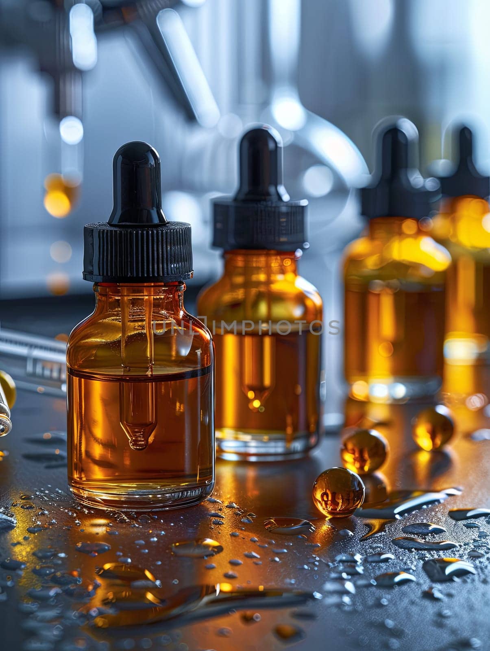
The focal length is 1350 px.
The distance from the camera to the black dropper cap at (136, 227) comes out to 29.1 centimetres.
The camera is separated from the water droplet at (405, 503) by 30.8 centimetres.
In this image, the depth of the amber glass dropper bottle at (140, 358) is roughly 29.6 centimetres.
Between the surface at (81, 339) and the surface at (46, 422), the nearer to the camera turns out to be the surface at (81, 339).
